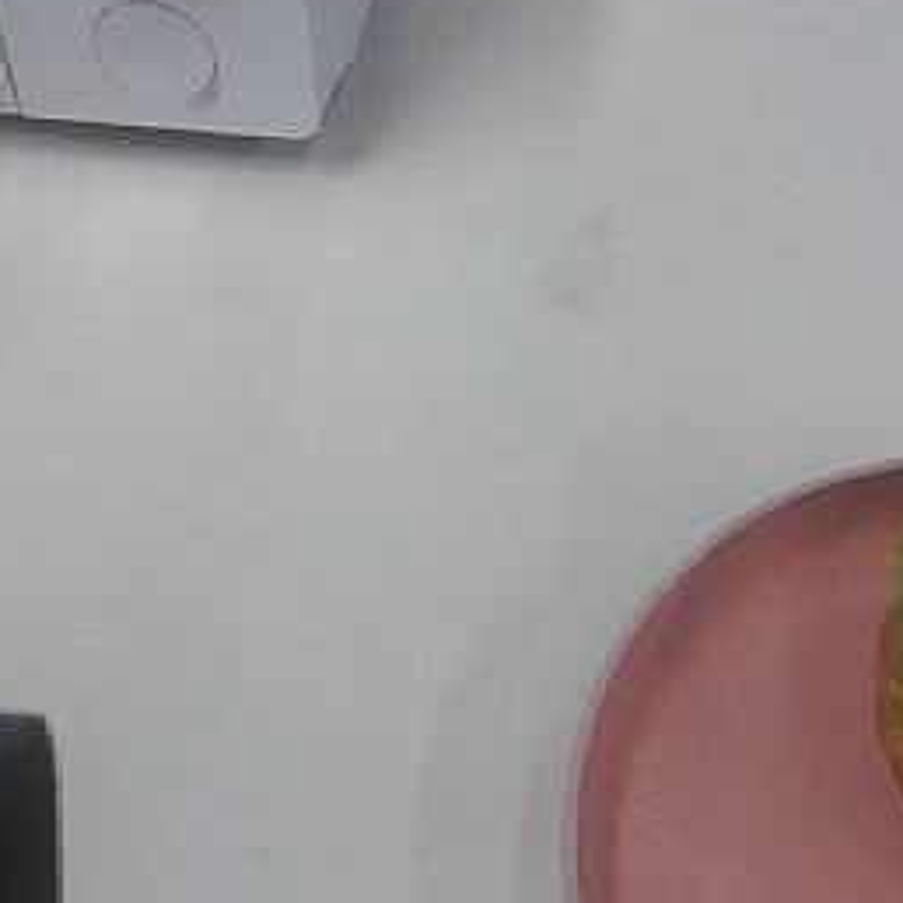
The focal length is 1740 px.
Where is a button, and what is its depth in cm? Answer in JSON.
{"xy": [152, 50], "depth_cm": 51.6}
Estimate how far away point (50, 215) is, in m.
0.53
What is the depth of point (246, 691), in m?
0.42
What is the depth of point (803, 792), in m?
0.39
